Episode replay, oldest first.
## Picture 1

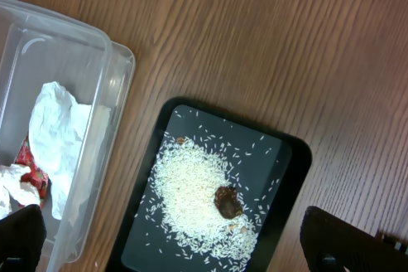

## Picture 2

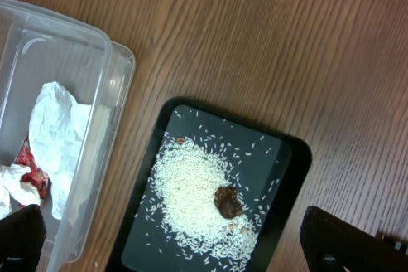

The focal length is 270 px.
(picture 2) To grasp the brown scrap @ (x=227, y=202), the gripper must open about 3 cm.
